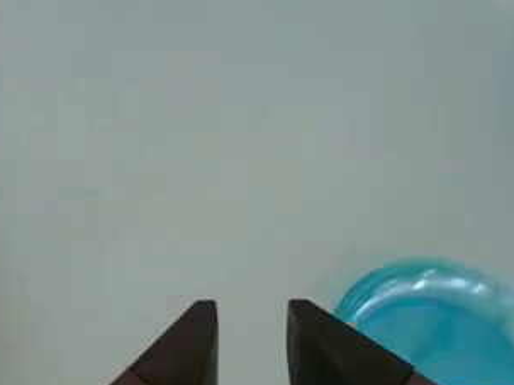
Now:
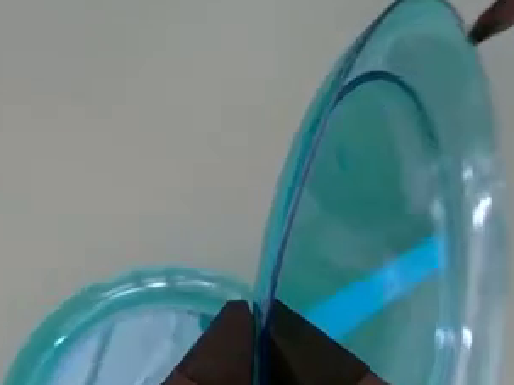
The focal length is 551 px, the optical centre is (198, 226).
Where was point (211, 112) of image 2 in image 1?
[423, 134]
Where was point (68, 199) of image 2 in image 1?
[299, 178]
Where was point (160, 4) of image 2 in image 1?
[384, 28]
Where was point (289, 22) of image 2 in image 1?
[496, 72]
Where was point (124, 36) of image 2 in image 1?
[352, 49]
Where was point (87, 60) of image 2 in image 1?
[320, 62]
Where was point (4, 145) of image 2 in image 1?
[248, 117]
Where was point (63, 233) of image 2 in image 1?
[293, 205]
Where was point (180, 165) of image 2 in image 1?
[394, 173]
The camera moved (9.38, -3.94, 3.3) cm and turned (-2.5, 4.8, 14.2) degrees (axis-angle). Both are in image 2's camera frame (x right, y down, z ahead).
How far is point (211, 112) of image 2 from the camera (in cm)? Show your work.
In image 1: (423, 134)
Lens distortion: small
With the camera's turn undone = (423, 134) rotated by (2.5, -4.8, -14.2) degrees = (342, 66)
Parallax in x = 342 − 211 = 131 px
Pixels from centre = 342 − 198 = 144 px
Depth = (focal length × move right − pixels from centre × move ahead) ÷ parallax = (551 × 9.38 − 144 × 3.3) ÷ 131 = (5168.38 − 475.2) ÷ 131 = 4693.18 ÷ 131 = 35.8 cm
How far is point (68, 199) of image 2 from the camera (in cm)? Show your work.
In image 1: (299, 178)
Lens distortion: small
With the camera's turn undone = (299, 178) rotated by (2.5, -4.8, -14.2) degrees = (235, 137)
Parallax in x = 235 − 68 = 167 px
Pixels from centre = 235 − 198 = 37 px
Depth = (focal length × move right − pixels from centre × move ahead) ÷ parallax = (551 × 9.38 − 37 × 3.3) ÷ 167 = (5168.38 − 122.1) ÷ 167 = 5046.28 ÷ 167 = 30.2 cm
